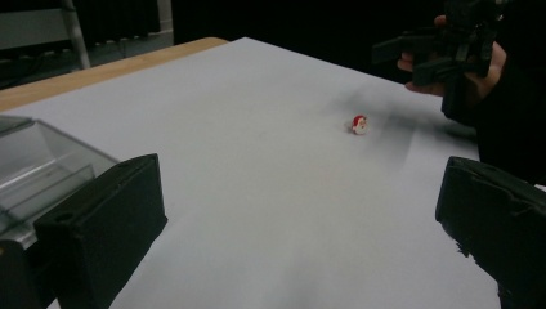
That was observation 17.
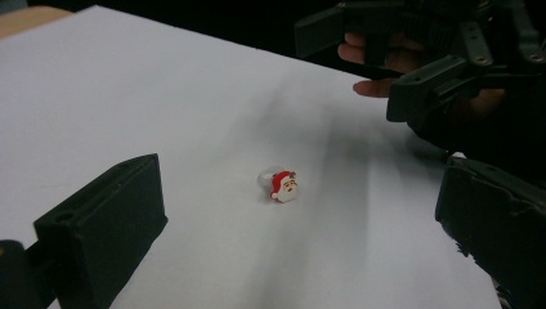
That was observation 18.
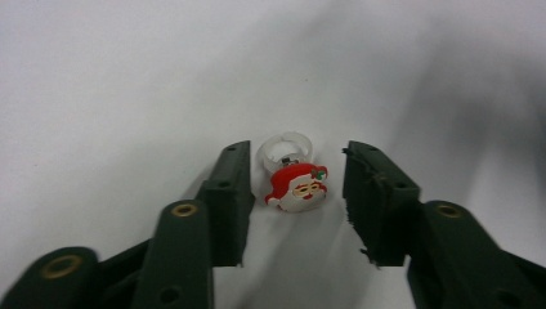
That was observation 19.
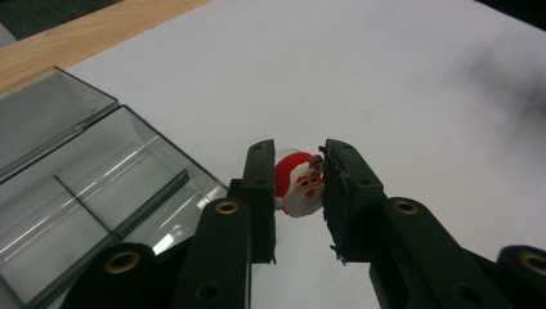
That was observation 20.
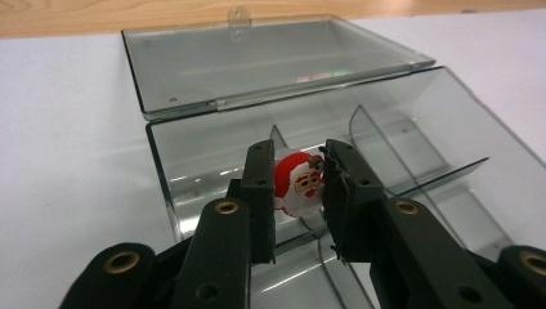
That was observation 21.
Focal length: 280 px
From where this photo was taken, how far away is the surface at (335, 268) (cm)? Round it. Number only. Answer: 14
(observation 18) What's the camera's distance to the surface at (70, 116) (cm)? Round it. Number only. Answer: 24
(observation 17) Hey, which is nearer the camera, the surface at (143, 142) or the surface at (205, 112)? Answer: surface at (143, 142)
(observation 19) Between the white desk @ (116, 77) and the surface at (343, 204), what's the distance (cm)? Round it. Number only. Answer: 11
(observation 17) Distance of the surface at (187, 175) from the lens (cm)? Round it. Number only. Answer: 27
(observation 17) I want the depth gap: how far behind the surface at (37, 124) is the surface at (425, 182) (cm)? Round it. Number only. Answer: 8
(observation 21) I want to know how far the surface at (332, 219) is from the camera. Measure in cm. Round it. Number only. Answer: 8
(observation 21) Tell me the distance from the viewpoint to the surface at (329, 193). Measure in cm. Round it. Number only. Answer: 9
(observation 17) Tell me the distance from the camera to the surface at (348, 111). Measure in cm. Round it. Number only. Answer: 43
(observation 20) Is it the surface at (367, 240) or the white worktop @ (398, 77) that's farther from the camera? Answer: white worktop @ (398, 77)
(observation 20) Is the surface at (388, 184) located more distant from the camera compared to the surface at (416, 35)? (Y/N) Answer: N.
